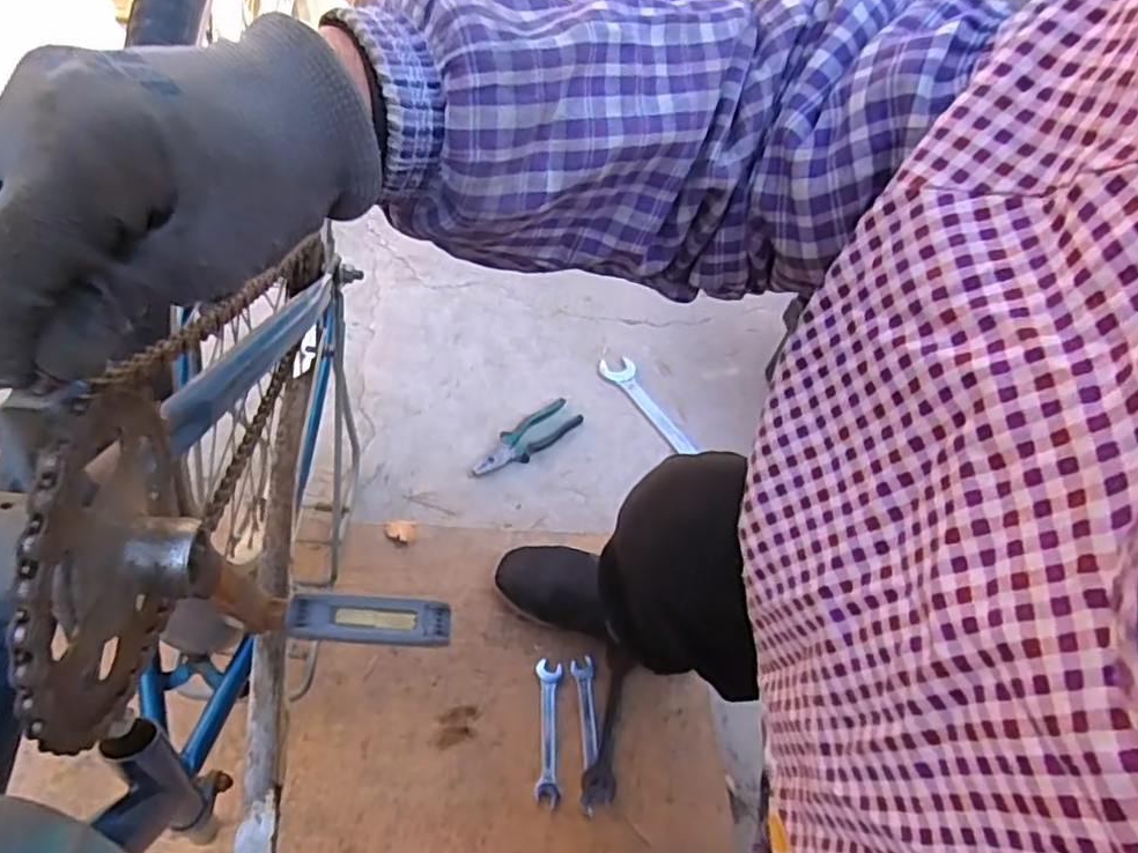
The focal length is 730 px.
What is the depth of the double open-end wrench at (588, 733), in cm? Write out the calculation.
Opposite edges: (582, 659), (590, 816)
True size across the line of sight ≈ 17.2 cm
Apparent size = sqrt((590 - 582)^2 + (816 - 659)^2) = 157 px
Depth = focal length * true size / apparent size = 730 * 17.2 / 157 = 80.0 cm
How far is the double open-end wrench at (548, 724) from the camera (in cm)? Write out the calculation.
Opposite edges: (549, 661), (549, 809)
True size across the line of sight ≈ 16.2 cm
Apparent size = 809 - 661 = 148 px
Depth = focal length * true size / apparent size = 730 * 16.2 / 148 = 79.9 cm
